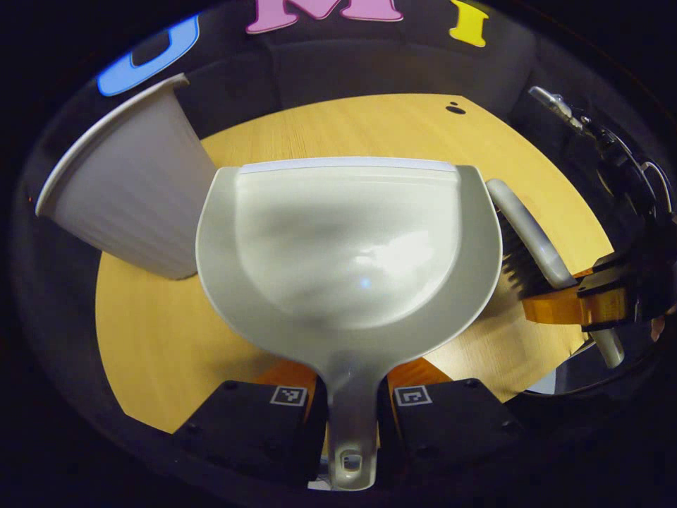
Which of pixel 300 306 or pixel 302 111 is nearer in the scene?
pixel 300 306

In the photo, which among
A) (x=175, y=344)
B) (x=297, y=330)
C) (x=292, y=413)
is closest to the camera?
(x=292, y=413)

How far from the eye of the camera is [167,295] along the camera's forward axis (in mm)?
257

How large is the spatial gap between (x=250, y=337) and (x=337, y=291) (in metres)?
0.07

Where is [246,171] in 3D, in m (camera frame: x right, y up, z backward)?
(-0.070, 0.070, -0.150)

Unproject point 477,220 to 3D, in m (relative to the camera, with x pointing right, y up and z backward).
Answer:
(0.098, 0.027, -0.136)

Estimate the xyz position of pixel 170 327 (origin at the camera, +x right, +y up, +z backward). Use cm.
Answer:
(-23.7, -11.3, -23.5)

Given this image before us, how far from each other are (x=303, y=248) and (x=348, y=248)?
1.20 inches

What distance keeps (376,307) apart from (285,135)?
39.8 cm

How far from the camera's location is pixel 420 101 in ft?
1.34

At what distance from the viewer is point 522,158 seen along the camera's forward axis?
29.4 cm

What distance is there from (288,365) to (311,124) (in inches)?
18.02

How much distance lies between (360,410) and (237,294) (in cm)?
10.4

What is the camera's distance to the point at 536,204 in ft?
0.82

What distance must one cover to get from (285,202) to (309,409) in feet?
0.46

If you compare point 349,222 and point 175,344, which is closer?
point 349,222

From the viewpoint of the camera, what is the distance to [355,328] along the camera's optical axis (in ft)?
0.46

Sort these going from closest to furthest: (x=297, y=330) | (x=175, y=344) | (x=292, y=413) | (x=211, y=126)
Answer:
(x=292, y=413) < (x=297, y=330) < (x=175, y=344) < (x=211, y=126)

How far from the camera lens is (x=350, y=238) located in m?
0.15

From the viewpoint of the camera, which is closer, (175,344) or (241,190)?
(241,190)

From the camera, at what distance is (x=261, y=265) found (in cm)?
15.1

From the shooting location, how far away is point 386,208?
0.488 ft

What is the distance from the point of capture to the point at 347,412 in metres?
0.08
